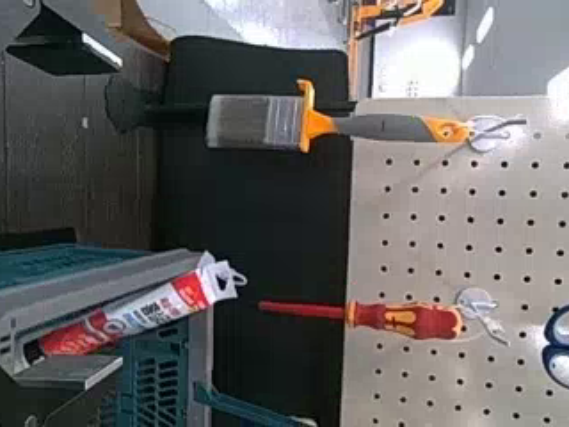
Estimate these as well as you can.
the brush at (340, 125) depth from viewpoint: 34.1 centimetres.
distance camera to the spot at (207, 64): 51.5 centimetres.
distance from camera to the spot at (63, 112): 40.6 centimetres.
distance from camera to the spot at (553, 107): 36.3 centimetres.
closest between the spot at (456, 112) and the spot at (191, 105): The spot at (456, 112).
